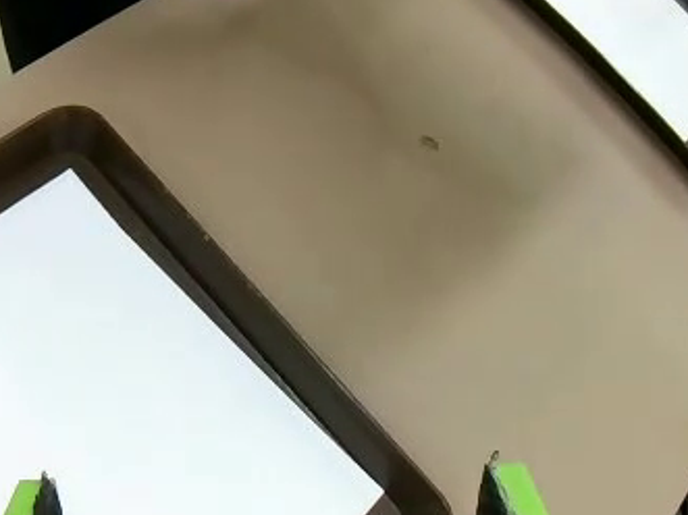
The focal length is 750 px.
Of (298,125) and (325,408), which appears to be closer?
(325,408)

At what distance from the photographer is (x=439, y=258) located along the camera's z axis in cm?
55.8

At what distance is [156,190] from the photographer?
0.48 metres

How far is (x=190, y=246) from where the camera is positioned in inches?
18.83

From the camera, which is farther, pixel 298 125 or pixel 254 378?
pixel 298 125

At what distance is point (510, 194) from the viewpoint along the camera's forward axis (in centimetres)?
60.7

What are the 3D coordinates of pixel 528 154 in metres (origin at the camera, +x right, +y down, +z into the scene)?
(0.161, -0.088, 0.631)

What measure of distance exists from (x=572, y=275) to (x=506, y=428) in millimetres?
148

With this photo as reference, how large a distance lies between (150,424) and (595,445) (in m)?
0.33

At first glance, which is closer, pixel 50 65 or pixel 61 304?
pixel 61 304

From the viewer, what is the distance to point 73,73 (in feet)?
1.70

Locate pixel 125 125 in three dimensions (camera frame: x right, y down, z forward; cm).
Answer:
(-15.5, -9.5, 51.6)

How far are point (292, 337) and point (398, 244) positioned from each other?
5.01 inches

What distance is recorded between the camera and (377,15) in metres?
0.64

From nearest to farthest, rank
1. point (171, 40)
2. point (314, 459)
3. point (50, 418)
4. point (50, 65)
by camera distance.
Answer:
1. point (50, 418)
2. point (314, 459)
3. point (50, 65)
4. point (171, 40)

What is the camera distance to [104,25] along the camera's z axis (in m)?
0.55

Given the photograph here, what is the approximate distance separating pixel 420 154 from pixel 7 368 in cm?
34.9

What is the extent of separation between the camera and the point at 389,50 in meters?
0.62

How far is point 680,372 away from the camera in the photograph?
0.60m

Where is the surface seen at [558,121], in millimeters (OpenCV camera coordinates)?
(197, -123, 660)

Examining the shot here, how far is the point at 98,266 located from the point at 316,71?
0.795ft

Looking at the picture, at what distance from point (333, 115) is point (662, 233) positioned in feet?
1.06

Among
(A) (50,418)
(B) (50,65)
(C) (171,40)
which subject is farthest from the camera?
(C) (171,40)
